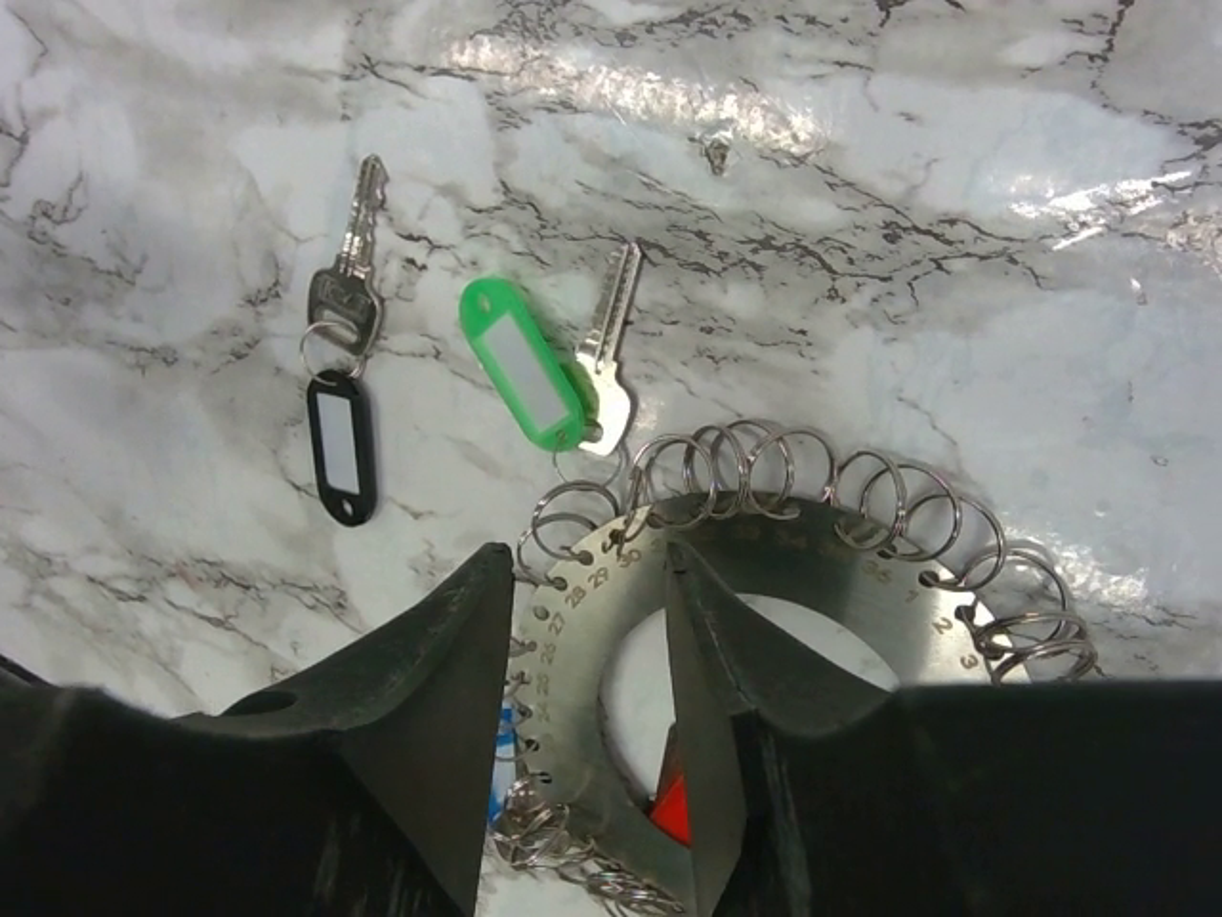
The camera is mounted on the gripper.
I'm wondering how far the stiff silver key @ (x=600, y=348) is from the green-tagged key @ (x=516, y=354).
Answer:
approx. 0.9 inches
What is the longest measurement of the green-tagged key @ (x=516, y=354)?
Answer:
approx. 1.9 inches
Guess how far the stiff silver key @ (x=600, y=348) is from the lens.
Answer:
approx. 7.3 inches
